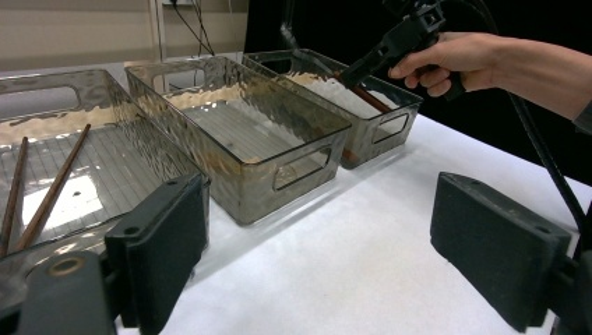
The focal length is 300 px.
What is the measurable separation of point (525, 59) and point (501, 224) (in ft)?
1.05

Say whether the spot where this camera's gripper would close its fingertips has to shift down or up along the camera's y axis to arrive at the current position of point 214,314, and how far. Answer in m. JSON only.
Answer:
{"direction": "down", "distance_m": 0.101}

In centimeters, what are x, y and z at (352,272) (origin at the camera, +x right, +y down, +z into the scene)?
(5.1, 9.4, 27.2)

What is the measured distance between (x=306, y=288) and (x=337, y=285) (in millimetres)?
27

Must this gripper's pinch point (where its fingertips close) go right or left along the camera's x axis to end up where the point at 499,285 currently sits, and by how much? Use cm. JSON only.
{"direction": "right", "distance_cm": 4.2}

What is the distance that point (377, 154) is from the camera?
44.0cm

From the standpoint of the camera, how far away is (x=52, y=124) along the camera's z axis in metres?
0.36

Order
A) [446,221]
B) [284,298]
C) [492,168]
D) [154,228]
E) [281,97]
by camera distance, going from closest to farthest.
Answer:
[154,228] < [446,221] < [284,298] < [281,97] < [492,168]

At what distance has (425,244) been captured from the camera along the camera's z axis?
31.4 cm

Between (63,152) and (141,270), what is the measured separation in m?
0.37

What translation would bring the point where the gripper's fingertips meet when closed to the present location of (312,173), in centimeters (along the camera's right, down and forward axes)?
(0.8, -0.1, 22.1)

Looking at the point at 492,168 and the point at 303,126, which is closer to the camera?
the point at 303,126

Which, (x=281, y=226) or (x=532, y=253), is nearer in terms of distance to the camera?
(x=532, y=253)

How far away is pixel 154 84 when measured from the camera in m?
0.42

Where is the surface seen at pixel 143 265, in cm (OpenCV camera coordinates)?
(-3.1, 2.0, 6.2)

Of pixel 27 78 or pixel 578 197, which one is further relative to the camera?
pixel 578 197

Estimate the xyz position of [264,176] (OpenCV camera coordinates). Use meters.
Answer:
(-0.028, 0.008, 0.273)

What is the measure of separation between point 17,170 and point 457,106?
1.00m

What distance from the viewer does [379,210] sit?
34.9 centimetres

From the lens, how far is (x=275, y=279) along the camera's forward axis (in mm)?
255

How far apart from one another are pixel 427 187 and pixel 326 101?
177 mm

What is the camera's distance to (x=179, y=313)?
0.22 meters

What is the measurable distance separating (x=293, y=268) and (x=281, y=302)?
0.03 meters

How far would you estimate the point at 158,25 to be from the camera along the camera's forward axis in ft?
4.68

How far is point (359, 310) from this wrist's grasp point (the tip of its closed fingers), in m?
0.17

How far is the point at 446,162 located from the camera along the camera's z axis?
1.518 ft

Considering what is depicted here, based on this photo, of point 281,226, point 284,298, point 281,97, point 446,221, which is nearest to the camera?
point 446,221
